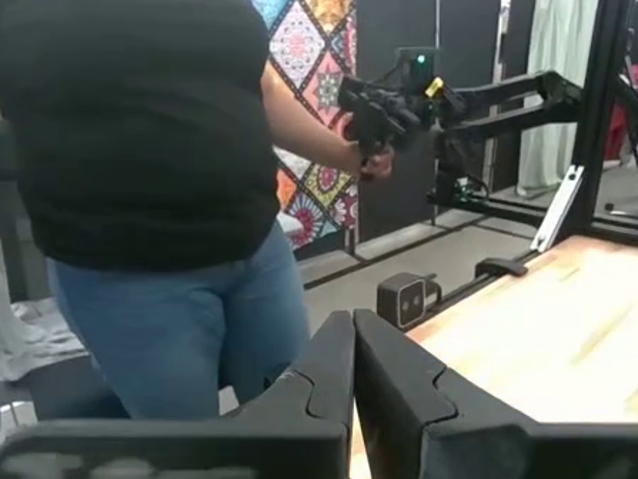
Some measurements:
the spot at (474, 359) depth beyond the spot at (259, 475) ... 39.2 cm
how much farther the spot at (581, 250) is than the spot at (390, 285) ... 21.5 cm
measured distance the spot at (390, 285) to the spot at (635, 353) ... 23.4 cm
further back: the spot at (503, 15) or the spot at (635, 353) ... the spot at (503, 15)
